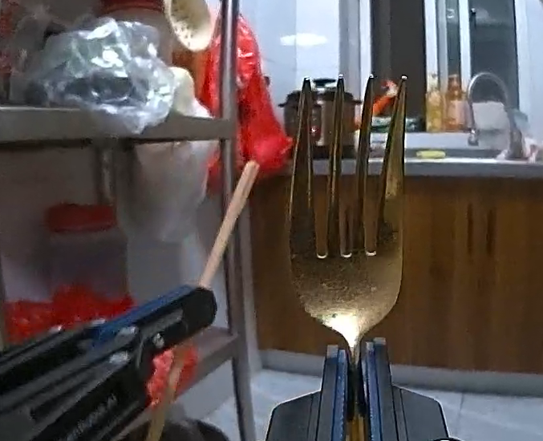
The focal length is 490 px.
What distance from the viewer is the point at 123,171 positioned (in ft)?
3.802

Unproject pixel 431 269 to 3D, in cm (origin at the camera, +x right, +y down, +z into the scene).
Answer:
(50.8, 15.4, 151.3)

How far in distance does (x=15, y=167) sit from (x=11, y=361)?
2.743 ft

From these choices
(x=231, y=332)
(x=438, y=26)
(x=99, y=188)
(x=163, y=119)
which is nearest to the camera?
(x=163, y=119)

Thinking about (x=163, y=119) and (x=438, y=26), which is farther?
(x=438, y=26)

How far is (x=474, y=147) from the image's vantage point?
1.710 m

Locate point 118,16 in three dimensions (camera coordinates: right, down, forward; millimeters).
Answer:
(-309, -391, 873)

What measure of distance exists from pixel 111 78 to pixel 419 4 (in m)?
1.863

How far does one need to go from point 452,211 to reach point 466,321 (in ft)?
1.202

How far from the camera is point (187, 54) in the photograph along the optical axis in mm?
1311

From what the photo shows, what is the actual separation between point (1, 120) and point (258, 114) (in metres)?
1.062

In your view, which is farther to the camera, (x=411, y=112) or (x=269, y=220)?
(x=411, y=112)

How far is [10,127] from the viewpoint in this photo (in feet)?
1.668

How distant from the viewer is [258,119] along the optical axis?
4.927 feet

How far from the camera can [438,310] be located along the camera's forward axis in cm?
152.1

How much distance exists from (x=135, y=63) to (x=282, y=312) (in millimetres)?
1279

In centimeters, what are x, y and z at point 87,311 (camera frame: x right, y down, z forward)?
(-30.0, 14.2, 75.2)

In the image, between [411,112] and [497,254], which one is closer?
[497,254]

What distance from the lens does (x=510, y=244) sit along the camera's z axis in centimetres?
139.2

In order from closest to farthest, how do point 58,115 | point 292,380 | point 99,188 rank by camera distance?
point 58,115
point 99,188
point 292,380

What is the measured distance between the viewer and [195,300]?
0.705 ft

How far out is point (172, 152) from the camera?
103.0 centimetres

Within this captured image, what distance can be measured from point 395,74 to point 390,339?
1217 mm
